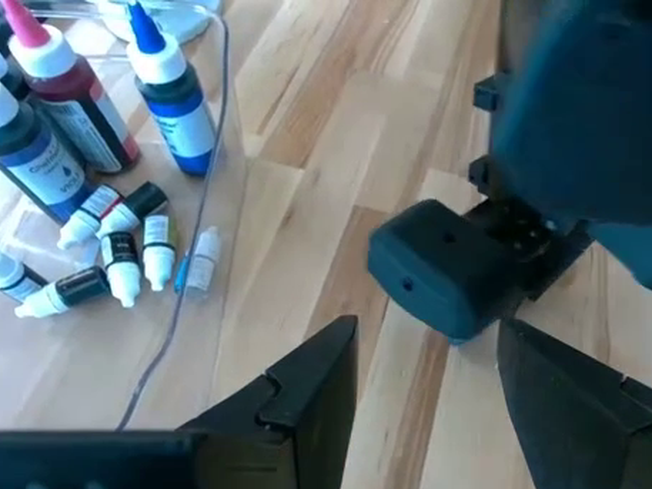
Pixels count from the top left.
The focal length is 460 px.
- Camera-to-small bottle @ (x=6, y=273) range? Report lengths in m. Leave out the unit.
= 0.257
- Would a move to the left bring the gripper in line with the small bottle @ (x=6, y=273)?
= yes
